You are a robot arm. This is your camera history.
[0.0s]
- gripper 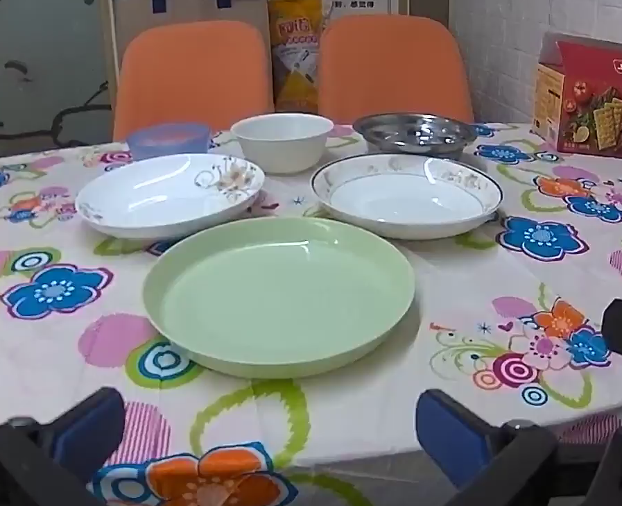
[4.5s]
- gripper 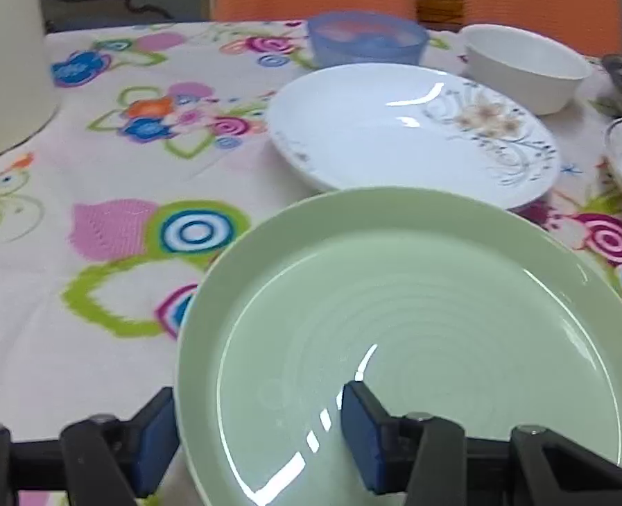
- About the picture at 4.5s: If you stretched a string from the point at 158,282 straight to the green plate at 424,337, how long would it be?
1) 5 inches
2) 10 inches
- 1) 5 inches
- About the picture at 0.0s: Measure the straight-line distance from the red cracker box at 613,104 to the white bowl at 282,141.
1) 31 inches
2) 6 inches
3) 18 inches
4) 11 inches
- 3) 18 inches
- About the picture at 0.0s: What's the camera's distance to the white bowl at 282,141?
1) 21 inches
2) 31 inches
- 1) 21 inches
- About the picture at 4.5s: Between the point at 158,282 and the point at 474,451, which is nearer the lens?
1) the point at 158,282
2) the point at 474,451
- 2) the point at 474,451
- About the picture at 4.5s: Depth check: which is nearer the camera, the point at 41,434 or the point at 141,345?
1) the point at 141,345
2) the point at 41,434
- 2) the point at 41,434
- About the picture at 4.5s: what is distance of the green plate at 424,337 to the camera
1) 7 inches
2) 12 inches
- 1) 7 inches
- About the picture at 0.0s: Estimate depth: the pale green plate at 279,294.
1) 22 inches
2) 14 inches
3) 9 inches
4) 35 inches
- 2) 14 inches
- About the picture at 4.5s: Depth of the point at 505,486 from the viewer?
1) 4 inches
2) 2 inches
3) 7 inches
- 1) 4 inches
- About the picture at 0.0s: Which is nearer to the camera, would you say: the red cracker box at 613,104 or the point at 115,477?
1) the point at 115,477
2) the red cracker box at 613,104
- 1) the point at 115,477
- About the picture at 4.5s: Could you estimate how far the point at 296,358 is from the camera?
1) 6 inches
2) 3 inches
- 1) 6 inches
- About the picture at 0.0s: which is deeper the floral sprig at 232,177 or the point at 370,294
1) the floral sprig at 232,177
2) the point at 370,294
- 1) the floral sprig at 232,177
